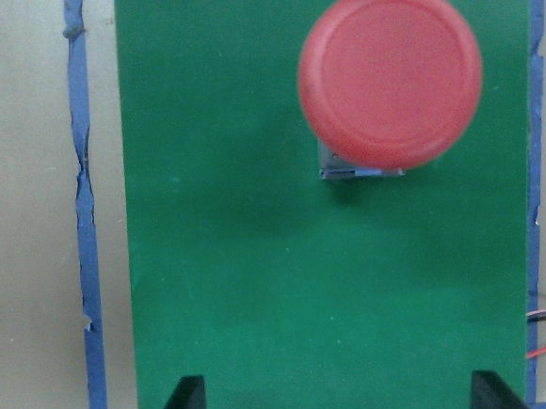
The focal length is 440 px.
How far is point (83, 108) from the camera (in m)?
0.228
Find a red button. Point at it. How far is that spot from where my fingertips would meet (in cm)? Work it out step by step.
Where the fingertips would meet: at (335, 384), depth: about 16.0 cm
Red button: at (390, 68), depth: about 11.0 cm
Forward = object depth - fingertip depth = 11.0 - 16.0 = -5.0 cm
Right of the fingertips: about 1.0 cm
Down from the fingertips: about -9.8 cm
Straight-line distance = sqrt(forward^2 + right^2 + down^2) = sqrt((-5.0)^2 + 1.0^2 + (-9.8)^2) = 11.0 cm
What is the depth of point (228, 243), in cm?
16.3
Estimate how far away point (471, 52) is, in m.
0.112
